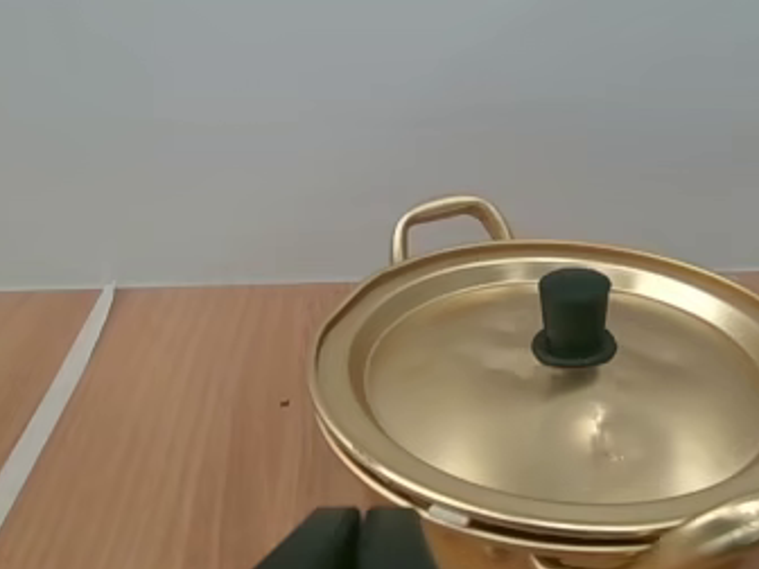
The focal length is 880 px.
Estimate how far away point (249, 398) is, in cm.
39.6
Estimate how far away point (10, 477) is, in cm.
34.8
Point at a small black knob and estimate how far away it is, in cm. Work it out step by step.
Position in the image: (570, 314)
Edge pixels: (573, 267), (573, 369)
Size in pixels = 369 − 267 = 102 px
Actual size ≈ 3.2 cm
Depth = focal length × actual size / size in pixels = 880 × 3.2 / 102 = 27.6 cm
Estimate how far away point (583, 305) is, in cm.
26.9
